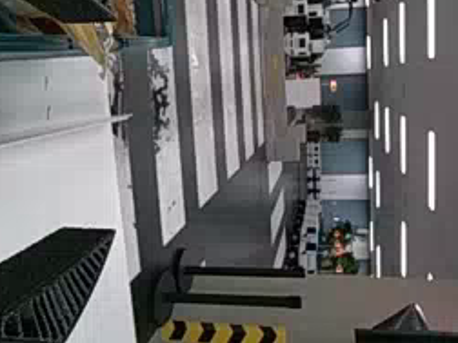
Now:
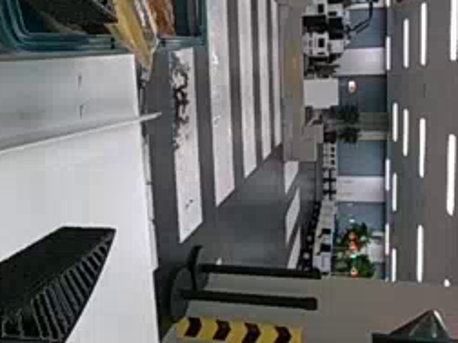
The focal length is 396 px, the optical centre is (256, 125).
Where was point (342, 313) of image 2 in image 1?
[327, 310]
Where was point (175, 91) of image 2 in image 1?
[155, 93]
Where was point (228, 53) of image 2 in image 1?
[208, 54]
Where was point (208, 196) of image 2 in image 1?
[190, 198]
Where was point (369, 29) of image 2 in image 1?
[349, 29]
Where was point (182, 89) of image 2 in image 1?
[162, 91]
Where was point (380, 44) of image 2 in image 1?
[361, 43]
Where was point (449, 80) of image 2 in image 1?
[427, 78]
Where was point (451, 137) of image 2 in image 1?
[430, 133]
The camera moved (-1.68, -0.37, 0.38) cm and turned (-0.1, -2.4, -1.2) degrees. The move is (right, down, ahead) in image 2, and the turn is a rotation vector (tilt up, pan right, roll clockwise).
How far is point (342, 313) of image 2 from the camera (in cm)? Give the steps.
Match in image 1: (327, 310)
Lens distortion: small
Corrected for the turn = (327, 310) rotated by (0.1, 2.4, 1.2) degrees = (340, 312)
Disparity in x = 340 - 342 = -2 px, too small to triangulate
Depth by eye ~ 255.8 cm
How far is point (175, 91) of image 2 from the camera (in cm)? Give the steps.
Match in image 1: (155, 93)
Lens distortion: small
Corrected for the turn = (155, 93) rotated by (0.1, 2.4, 1.2) degrees = (173, 91)
Disparity in x = 173 - 175 = -2 px, too small to triangulate
Depth by eye ~ 252.1 cm
